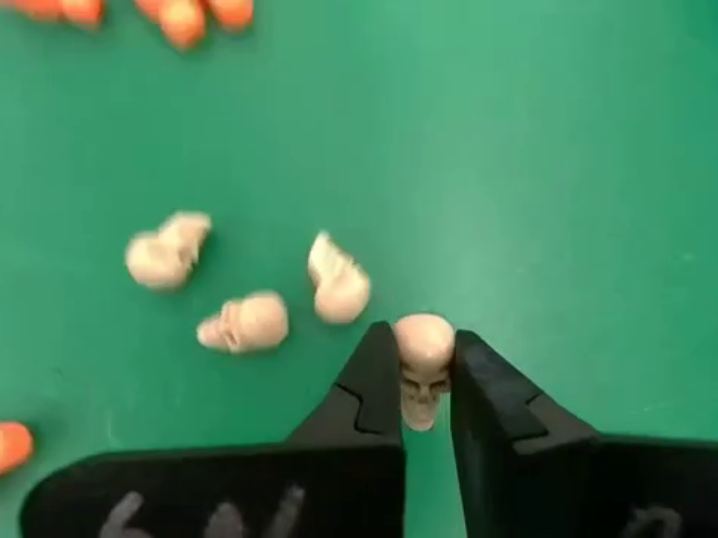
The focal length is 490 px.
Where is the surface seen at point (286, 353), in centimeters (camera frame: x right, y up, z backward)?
(-2.2, -2.5, -14.6)

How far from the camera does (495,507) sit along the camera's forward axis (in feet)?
0.233

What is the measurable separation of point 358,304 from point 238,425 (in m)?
0.050

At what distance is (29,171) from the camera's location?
0.523 ft

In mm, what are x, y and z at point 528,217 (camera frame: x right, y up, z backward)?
(55, 17, -154)

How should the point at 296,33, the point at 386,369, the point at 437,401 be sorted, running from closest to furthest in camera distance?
the point at 386,369 → the point at 437,401 → the point at 296,33

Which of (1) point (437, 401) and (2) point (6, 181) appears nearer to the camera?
(1) point (437, 401)

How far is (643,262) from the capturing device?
0.150 metres

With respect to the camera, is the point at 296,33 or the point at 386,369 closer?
the point at 386,369

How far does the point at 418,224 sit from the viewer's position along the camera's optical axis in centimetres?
15.4

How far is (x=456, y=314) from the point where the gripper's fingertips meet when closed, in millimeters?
43

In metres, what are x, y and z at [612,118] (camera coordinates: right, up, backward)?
(0.086, 0.051, -0.161)

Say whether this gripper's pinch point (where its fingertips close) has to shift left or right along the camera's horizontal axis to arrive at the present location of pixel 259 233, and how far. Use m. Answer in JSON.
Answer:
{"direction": "left", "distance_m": 0.045}

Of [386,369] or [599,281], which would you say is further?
[599,281]

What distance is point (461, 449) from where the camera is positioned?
0.089m

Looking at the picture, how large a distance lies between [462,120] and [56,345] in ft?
0.481

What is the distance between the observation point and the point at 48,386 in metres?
0.145

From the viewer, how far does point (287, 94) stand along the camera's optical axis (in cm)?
16.4

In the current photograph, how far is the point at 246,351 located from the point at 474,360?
0.081 meters

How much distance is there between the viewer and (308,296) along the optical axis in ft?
0.492

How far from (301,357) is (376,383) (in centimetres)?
7.2

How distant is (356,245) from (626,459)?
119mm

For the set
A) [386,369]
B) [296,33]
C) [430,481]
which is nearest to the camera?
[386,369]

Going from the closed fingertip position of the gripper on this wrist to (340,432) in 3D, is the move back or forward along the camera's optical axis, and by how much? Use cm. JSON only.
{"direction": "back", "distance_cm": 4.6}

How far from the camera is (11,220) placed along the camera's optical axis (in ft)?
0.513

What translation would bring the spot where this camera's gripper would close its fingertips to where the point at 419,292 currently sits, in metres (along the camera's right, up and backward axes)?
(0.005, 0.012, -0.041)
